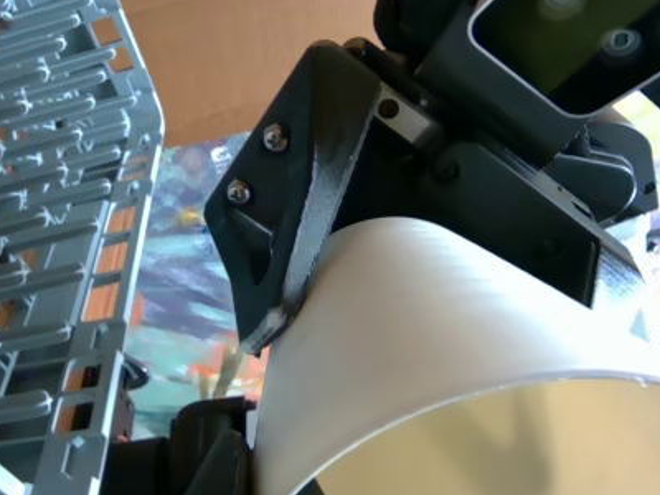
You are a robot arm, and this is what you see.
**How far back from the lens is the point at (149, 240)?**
roughly 92.1 centimeters

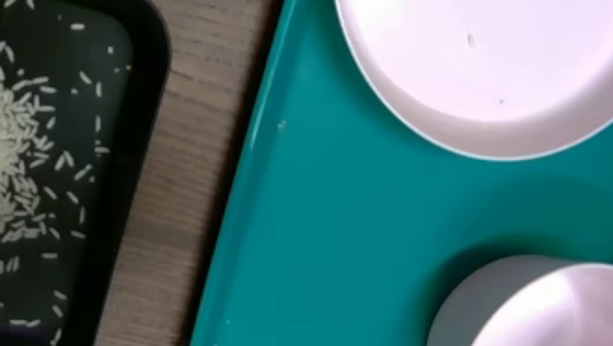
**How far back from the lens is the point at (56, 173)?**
roughly 24.7 centimeters

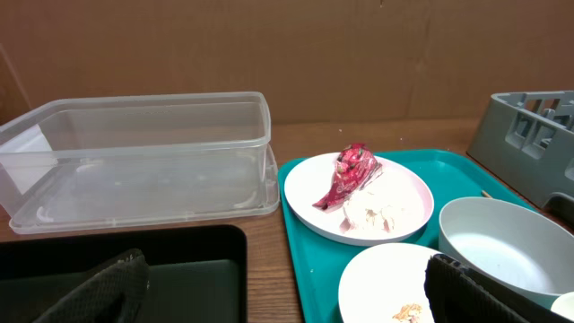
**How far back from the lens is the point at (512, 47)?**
roughly 58.0 centimeters

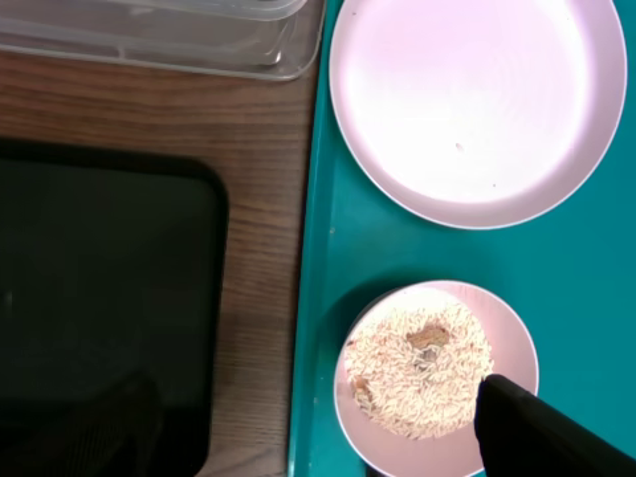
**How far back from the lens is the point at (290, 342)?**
roughly 28.2 centimeters

